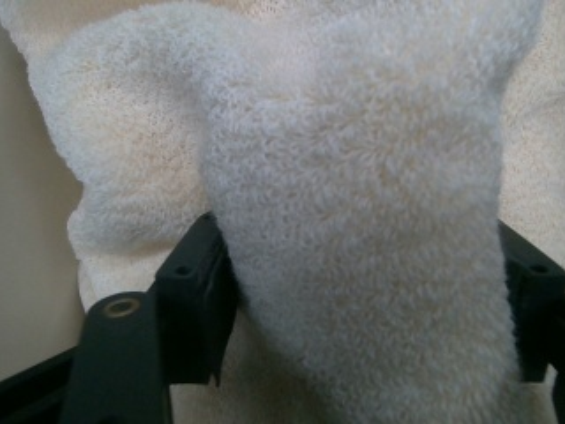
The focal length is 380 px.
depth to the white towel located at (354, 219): 73 millimetres
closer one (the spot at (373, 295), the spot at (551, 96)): the spot at (373, 295)
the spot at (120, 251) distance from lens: 111 millimetres
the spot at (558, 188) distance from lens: 108 millimetres
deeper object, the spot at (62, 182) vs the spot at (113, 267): the spot at (62, 182)
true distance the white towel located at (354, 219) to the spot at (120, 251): 71 millimetres
